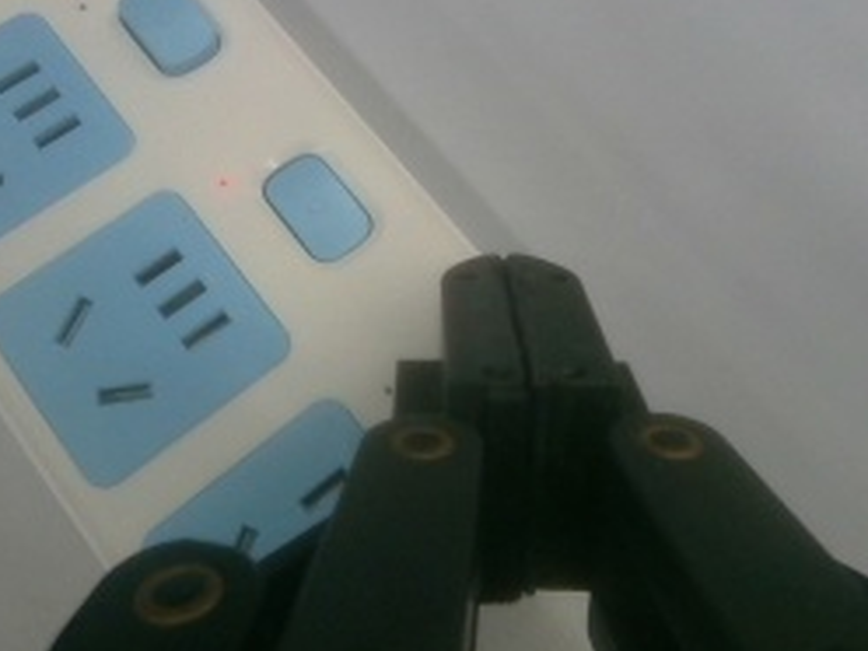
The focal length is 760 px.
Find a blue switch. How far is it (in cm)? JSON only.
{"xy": [162, 15], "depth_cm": 12.8}
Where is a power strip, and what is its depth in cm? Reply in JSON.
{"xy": [176, 243], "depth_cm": 11.7}
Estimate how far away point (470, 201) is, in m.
0.155
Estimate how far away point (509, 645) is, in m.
0.107
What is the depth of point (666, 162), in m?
0.161
